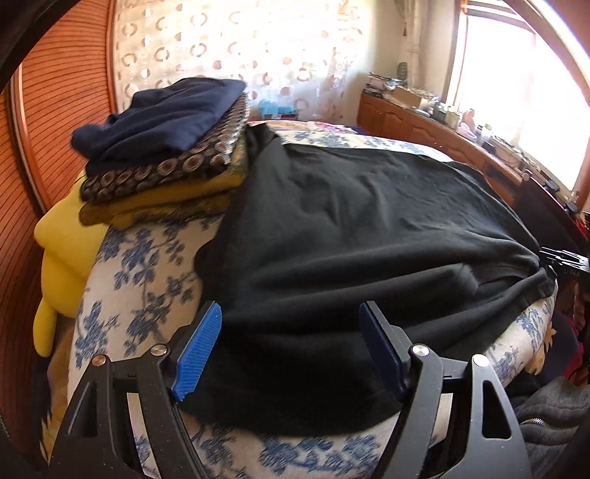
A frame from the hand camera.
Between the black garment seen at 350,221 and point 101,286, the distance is 22.1 centimetres.
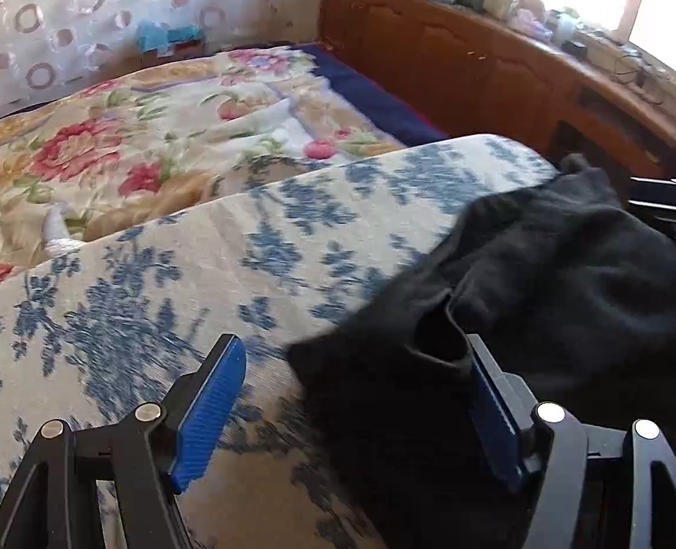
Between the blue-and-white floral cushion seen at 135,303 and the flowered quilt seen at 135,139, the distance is 68.3 centimetres.
